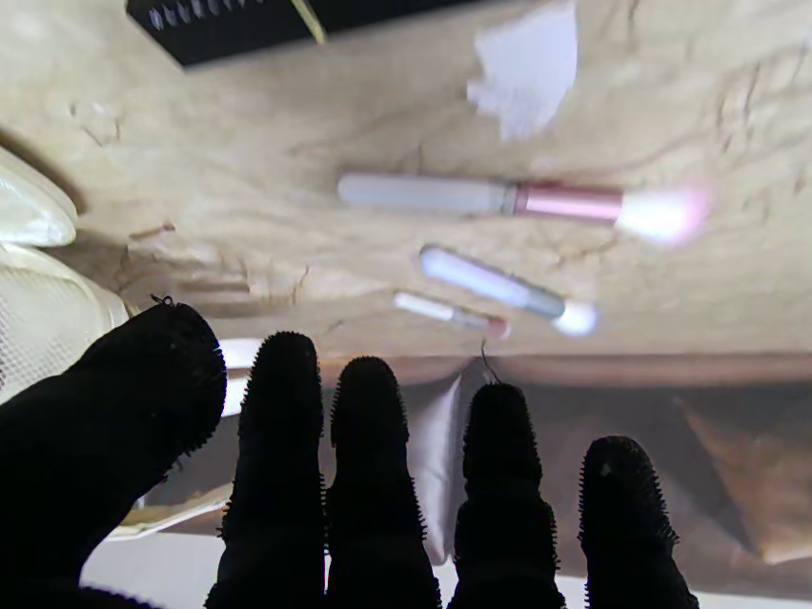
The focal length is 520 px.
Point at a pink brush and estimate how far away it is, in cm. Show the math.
Pixel: (663, 215)
Opposite edges: (344, 200), (705, 217)
Span in pixels = √((705 - 344)² + (217 - 200)²) = 361 px
Physical span ≈ 13.6 cm
Distance from the camera = focal length × physical span / span in pixels = 520 × 13.6 / 361 = 19.6 cm
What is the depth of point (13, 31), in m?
0.134
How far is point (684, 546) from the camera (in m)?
0.461
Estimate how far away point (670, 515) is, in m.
0.473
